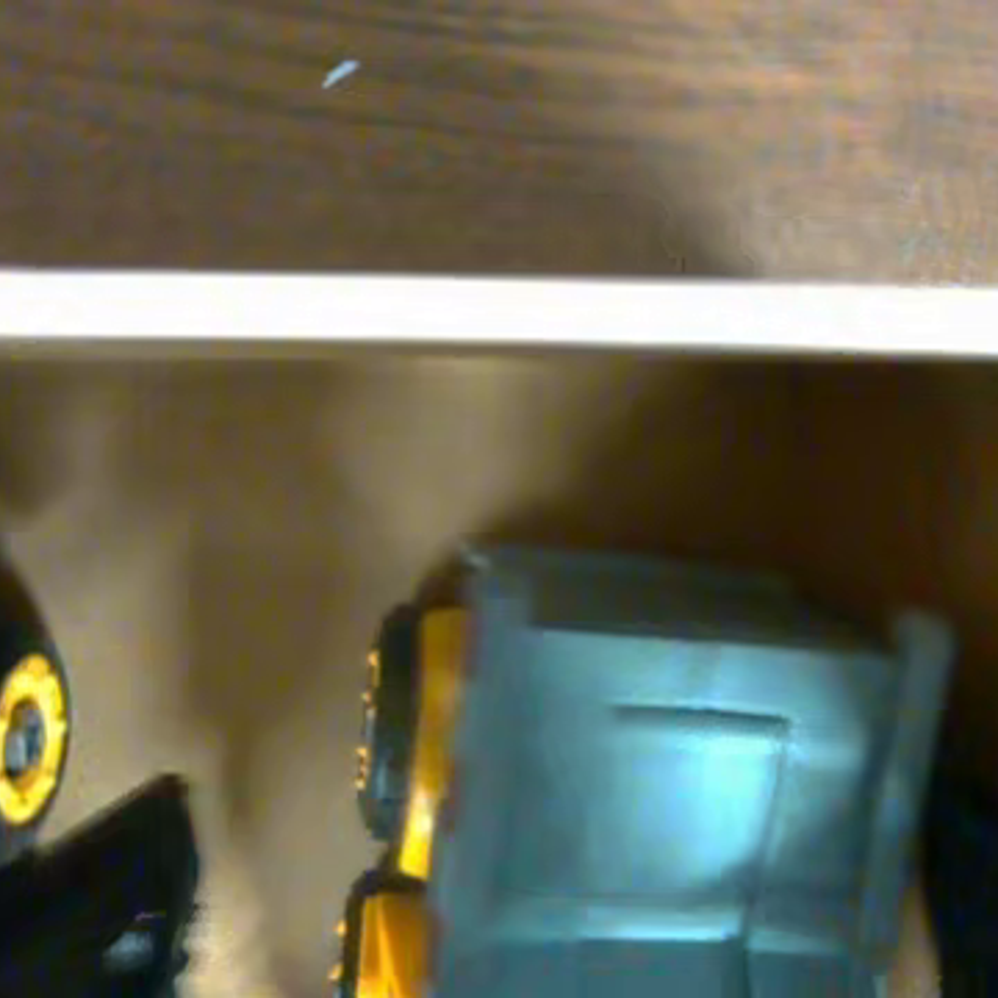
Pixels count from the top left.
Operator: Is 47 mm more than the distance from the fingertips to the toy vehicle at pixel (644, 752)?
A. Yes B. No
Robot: A
